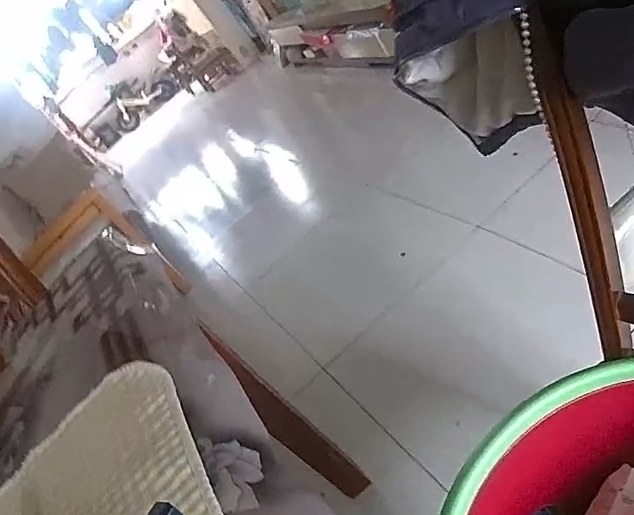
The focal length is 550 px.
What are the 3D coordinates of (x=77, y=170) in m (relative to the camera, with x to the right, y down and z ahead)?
(-1.530, -0.615, 3.275)

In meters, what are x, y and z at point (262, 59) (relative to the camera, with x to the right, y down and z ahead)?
(-0.493, -1.783, 4.635)

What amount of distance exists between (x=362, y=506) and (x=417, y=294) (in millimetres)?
610

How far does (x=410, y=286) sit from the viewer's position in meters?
1.514

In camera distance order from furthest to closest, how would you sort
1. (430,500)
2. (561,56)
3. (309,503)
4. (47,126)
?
(47,126) → (430,500) → (561,56) → (309,503)

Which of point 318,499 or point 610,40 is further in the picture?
point 610,40

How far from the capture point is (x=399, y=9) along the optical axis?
484 mm

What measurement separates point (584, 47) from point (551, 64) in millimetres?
47

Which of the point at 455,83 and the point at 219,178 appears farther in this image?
the point at 219,178

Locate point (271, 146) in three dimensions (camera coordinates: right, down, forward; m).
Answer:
(-0.247, -0.601, 2.905)

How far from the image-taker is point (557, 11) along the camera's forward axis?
14.64 inches

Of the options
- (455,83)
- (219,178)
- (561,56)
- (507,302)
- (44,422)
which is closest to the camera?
(561,56)

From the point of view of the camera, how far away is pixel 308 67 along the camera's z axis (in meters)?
3.672

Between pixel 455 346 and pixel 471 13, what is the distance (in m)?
0.982

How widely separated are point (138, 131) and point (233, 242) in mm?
3264

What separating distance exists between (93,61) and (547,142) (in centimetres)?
454.2

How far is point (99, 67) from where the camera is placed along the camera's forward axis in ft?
15.823

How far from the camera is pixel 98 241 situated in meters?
0.741

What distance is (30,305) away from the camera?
74.9cm

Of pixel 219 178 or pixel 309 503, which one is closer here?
pixel 309 503

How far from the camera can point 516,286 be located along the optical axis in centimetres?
129.9

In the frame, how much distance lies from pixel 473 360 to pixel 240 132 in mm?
2580

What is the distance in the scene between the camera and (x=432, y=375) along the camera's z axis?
4.075ft
